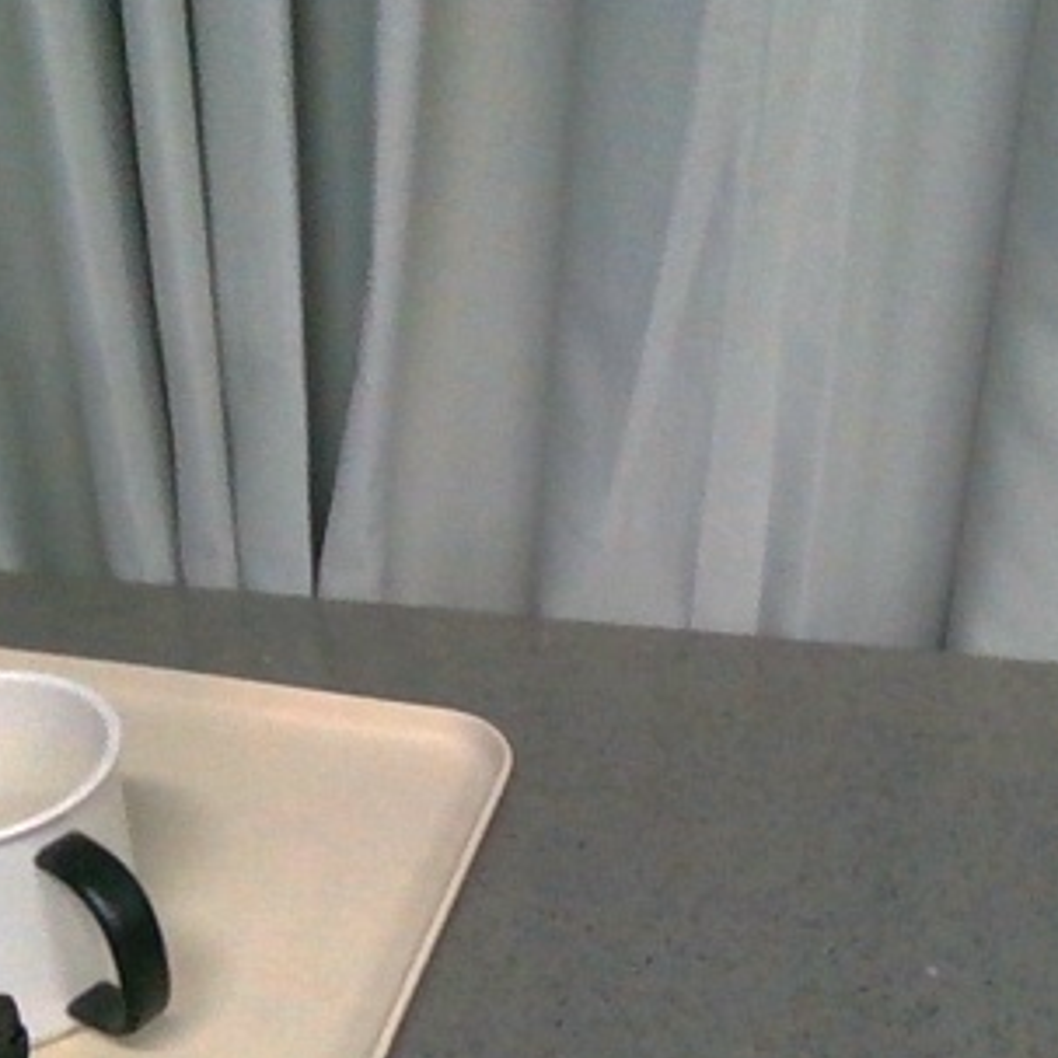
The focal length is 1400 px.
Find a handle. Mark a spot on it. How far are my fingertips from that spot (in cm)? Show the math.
Where the fingertips would meet: pixel (599, 1044), depth ≈ 10.0 cm
Handle: pixel (120, 1003), depth ≈ 41.8 cm
Forward = object depth − fingertip depth = 41.8 − 10.0 = 31.8 cm
Right of the fingertips ≈ -11.9 cm
Down from the fingertips ≈ 5.9 cm
Total distance = √(forward² + right² + down²) = √(31.8² + (-11.9)² + 5.9²) = 34.5 cm
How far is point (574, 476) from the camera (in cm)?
62.9
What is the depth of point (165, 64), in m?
0.544
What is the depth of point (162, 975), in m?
0.404
